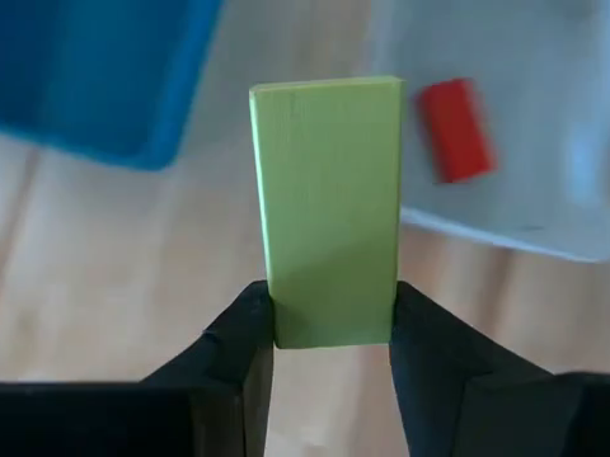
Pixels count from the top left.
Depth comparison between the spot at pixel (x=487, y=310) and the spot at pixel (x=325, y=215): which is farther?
The spot at pixel (x=487, y=310)
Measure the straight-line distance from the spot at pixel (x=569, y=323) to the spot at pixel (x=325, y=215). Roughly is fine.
~0.26 m
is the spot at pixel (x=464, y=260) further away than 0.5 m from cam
No
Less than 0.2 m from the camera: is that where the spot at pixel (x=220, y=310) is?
No
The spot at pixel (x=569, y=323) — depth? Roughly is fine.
~0.27 m
